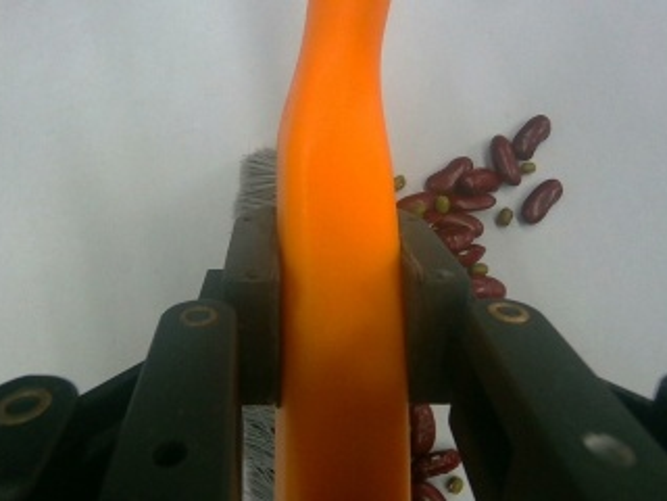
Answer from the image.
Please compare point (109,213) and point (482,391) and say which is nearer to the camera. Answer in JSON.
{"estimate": "point (482,391)"}
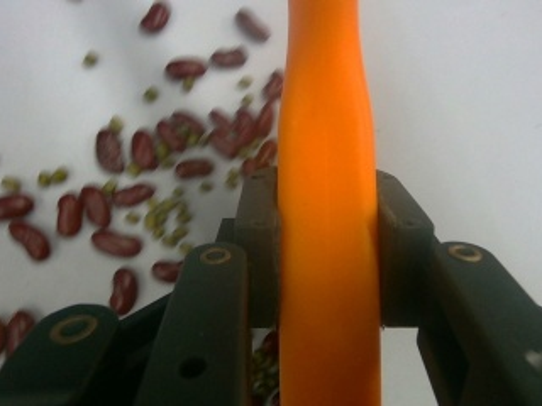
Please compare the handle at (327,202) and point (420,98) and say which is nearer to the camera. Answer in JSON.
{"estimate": "handle at (327,202)"}
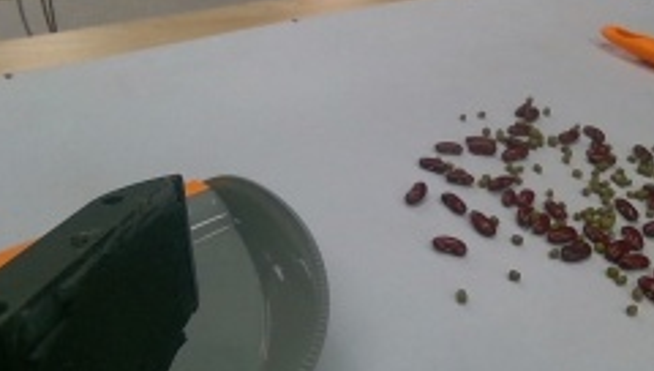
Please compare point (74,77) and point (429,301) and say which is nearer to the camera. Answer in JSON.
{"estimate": "point (429,301)"}
